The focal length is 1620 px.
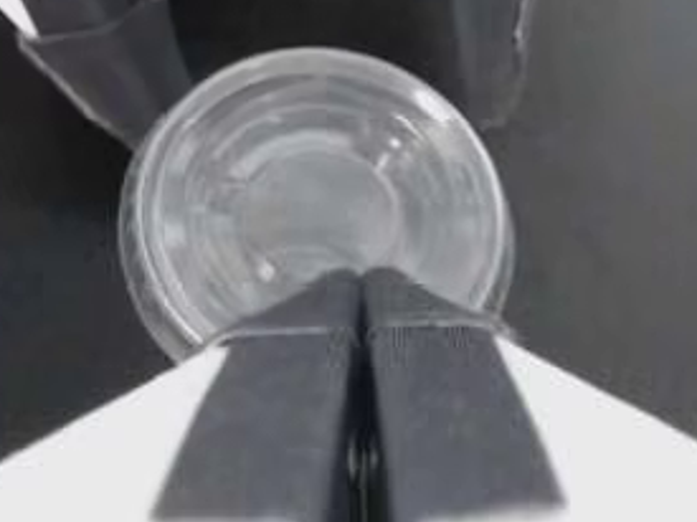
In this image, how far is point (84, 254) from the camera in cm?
20.9

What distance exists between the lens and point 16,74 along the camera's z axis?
8.54 inches

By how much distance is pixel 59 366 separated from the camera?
0.668ft

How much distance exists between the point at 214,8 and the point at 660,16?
0.063 meters

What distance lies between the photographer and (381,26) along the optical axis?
0.738 feet

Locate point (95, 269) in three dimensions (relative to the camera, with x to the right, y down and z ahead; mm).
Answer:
(-32, 1, 208)

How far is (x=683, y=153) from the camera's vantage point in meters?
0.223

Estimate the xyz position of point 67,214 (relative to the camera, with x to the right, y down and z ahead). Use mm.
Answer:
(-36, -6, 211)

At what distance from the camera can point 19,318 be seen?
205 millimetres

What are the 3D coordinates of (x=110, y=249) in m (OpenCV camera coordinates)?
(-0.031, -0.001, 0.209)

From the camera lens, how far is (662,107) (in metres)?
0.225

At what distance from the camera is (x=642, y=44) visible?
0.228 m

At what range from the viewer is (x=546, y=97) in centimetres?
22.4
